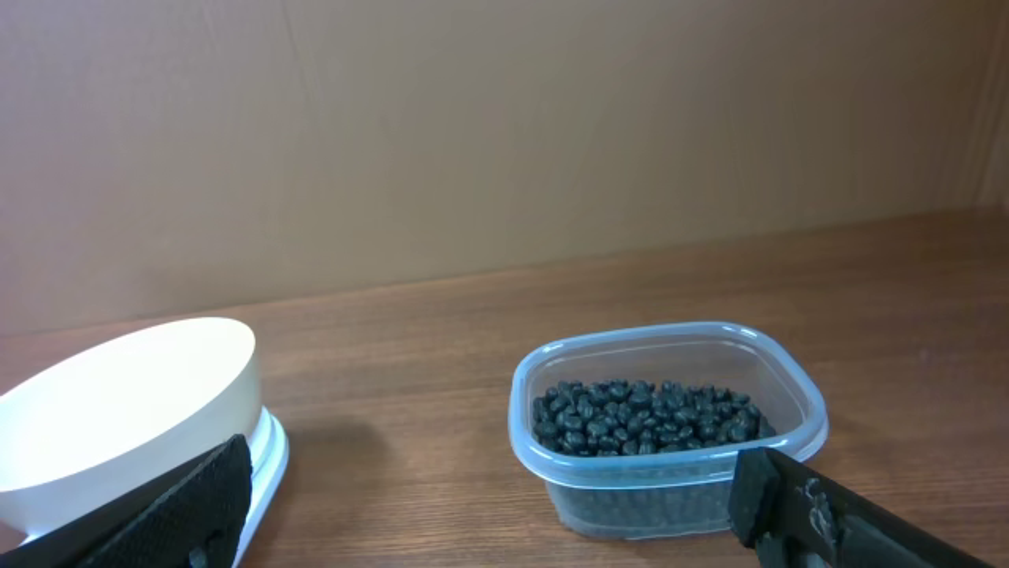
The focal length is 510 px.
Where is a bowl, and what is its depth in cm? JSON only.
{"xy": [653, 496], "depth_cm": 25.2}
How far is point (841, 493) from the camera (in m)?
0.073
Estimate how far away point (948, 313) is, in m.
0.415
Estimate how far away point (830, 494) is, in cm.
7.4
